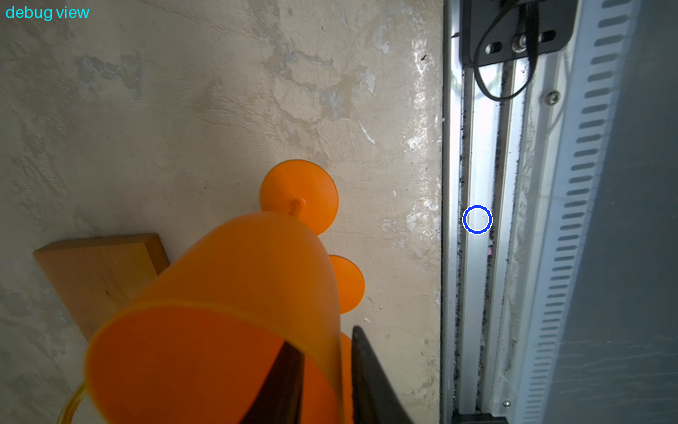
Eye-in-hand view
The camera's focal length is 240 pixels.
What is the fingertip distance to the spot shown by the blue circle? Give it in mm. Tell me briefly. Looks like 204 mm.
